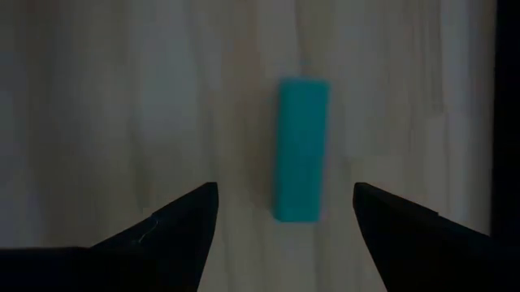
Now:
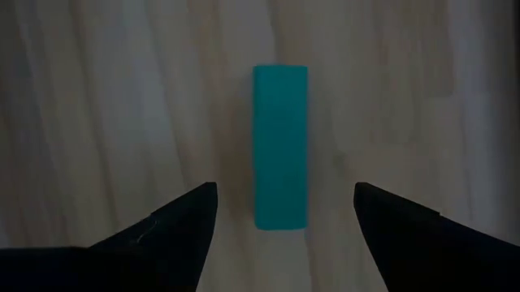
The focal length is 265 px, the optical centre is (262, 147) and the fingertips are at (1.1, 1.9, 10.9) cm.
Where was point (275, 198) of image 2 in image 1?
[295, 194]
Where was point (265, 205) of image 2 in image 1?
[286, 200]
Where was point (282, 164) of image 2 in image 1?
[302, 164]
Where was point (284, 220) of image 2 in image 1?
[302, 213]
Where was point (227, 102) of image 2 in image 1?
[254, 106]
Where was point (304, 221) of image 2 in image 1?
[317, 215]
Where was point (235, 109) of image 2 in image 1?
[260, 112]
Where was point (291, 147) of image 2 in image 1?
[310, 150]
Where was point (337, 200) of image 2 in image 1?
[343, 197]
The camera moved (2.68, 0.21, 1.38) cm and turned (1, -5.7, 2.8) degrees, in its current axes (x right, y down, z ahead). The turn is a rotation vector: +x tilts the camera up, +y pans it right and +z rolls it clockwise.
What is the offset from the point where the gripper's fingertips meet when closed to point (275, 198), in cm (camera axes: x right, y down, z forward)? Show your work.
In image 1: (295, 194)
Lens distortion: small
Without the rotation = (295, 194) rotated by (-1, 5.7, -2.8) degrees = (325, 197)
Parallax in x = 325 - 275 = 50 px
Pixels from centre = 325 - 262 = 63 px
Depth = (focal length · move right - pixels from centre · move ahead) / parallax = (265 · 2.68 - 63 · 1.38) / 50 = (710.2 - 86.94) / 50 = 623.26 / 50 = 12.5 cm
Right of the camera = (x - centre x) · depth / focal length = (275 - 262) · 12.5 / 265 = 0.6 cm
Down from the camera = (y - centre y) · depth / focal length = (198 - 147) · 12.5 / 265 = 2.4 cm
From the fingertips = (right, down, depth) - fingertips = (0.6, 2.4, 12.5) - (1.1, 1.9, 10.9) = (-0.5, 0.5, 1.6) cm
Would the fingertips close on that exact spot? maybe
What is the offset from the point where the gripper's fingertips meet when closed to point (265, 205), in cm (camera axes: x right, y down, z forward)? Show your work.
In image 1: (286, 200)
Lens distortion: small
Without the rotation = (286, 200) rotated by (-1, 5.7, -2.8) degrees = (316, 204)
Parallax in x = 316 - 265 = 51 px
Pixels from centre = 316 - 262 = 54 px
Depth = (focal length · move right - pixels from centre · move ahead) / parallax = (265 · 2.68 - 54 · 1.38) / 51 = (710.2 - 74.52) / 51 = 635.68 / 51 = 12.5 cm
Right of the camera = (x - centre x) · depth / focal length = (265 - 262) · 12.5 / 265 = 0.1 cm
Down from the camera = (y - centre y) · depth / focal length = (205 - 147) · 12.5 / 265 = 2.7 cm
From the fingertips = (right, down, depth) - fingertips = (0.1, 2.7, 12.5) - (1.1, 1.9, 10.9) = (-1.0, 0.8, 1.6) cm
Would the fingertips close on that exact spot? maybe
